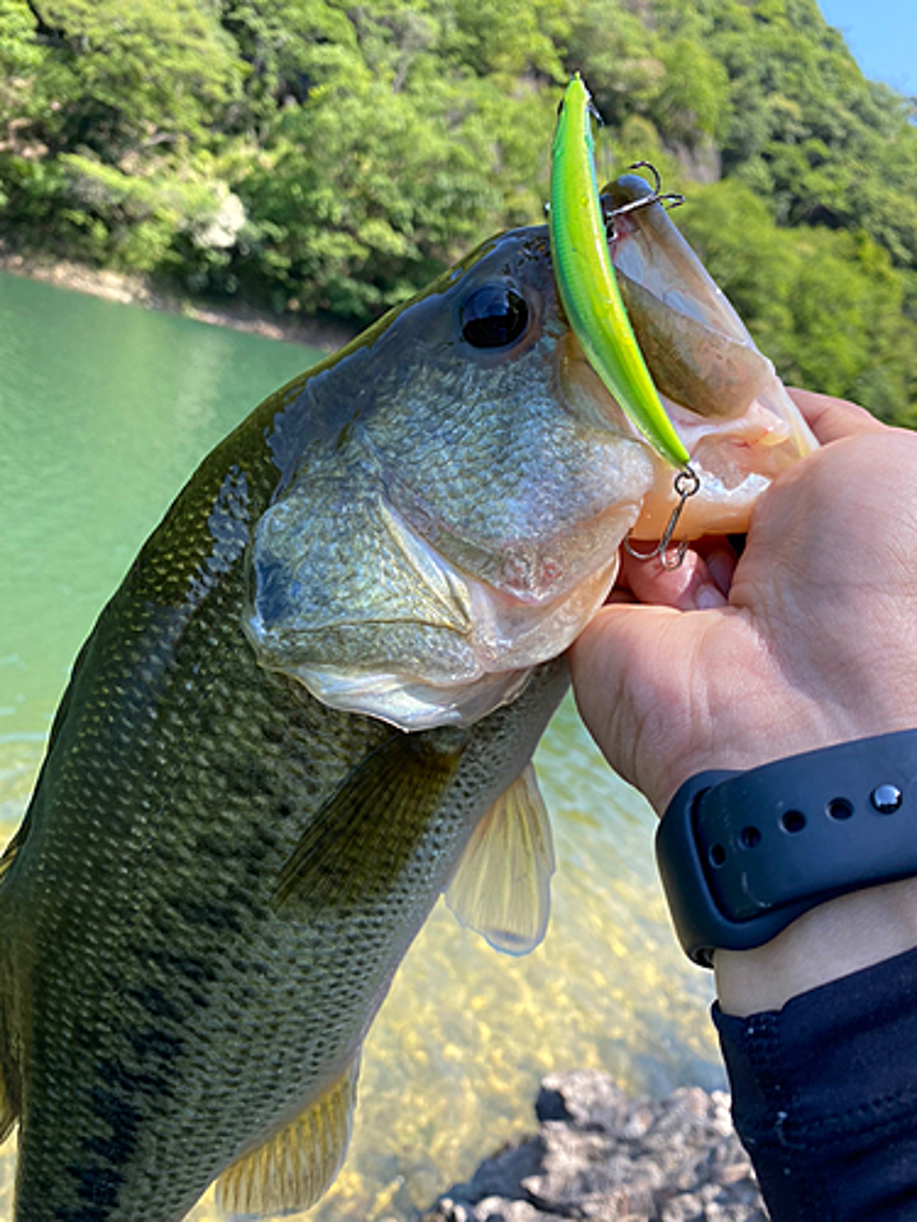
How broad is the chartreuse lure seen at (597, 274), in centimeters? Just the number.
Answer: 1.4
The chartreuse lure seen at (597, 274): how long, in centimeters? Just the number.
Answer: 10.5
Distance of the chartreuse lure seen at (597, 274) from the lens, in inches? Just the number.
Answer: 11.3
